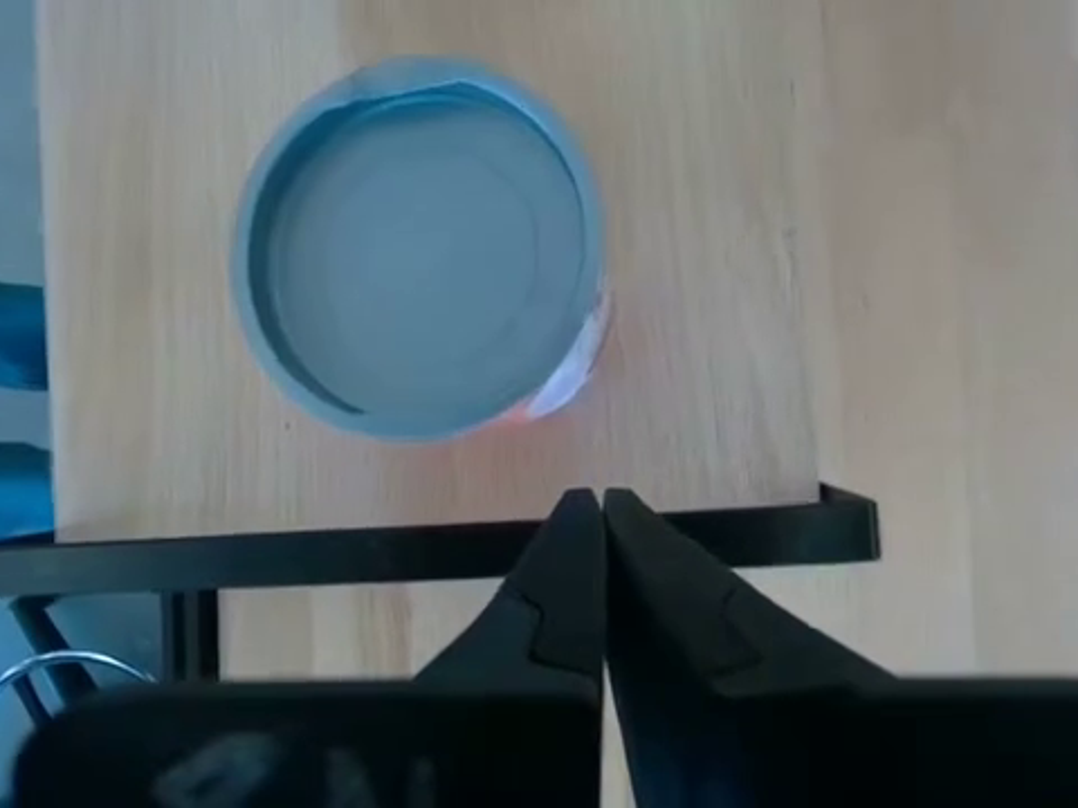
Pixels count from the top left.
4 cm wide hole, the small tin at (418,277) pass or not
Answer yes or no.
No
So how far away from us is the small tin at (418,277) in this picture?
12.4 cm
